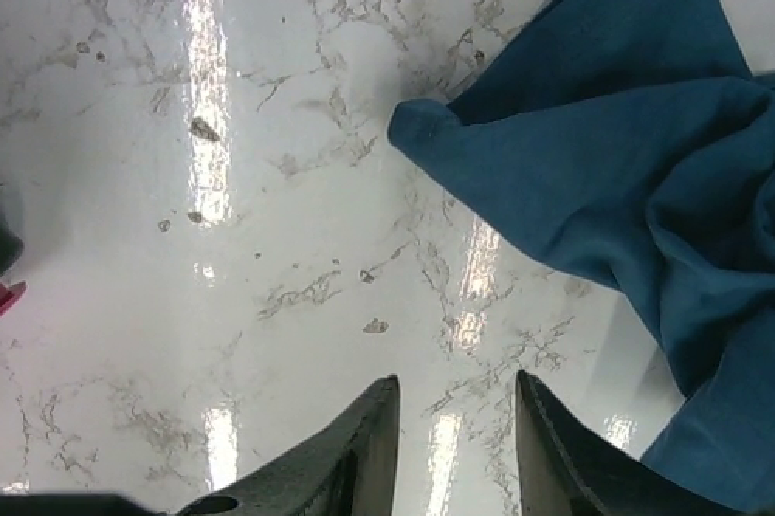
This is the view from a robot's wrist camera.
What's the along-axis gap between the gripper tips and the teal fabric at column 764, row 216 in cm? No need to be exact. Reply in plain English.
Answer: To be level with the teal fabric at column 764, row 216, the gripper must still advance 9 cm.
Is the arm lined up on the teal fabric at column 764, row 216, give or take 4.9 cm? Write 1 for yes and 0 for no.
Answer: 0
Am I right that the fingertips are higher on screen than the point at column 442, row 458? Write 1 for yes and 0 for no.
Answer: 1.
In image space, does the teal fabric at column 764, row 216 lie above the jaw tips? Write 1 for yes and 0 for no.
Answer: 1.
